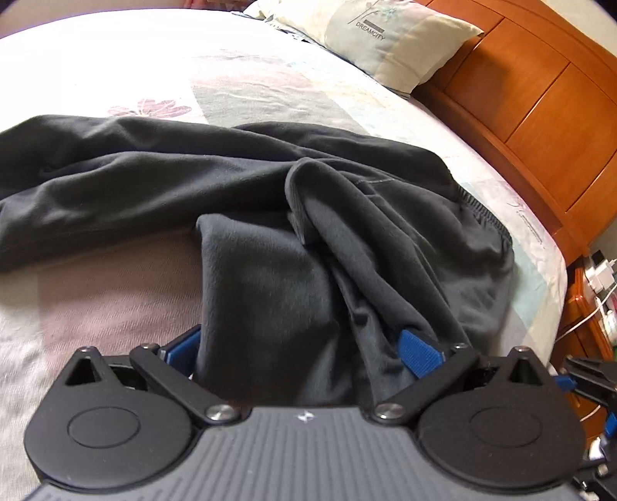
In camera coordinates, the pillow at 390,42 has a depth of 601 millimeters.
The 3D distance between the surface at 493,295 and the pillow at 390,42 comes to 724 millimeters.
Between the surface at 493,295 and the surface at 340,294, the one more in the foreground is the surface at 340,294.
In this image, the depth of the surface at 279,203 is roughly 193 millimeters.
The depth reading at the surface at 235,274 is 127 millimeters.
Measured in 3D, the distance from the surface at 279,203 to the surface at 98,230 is 124 millimeters.
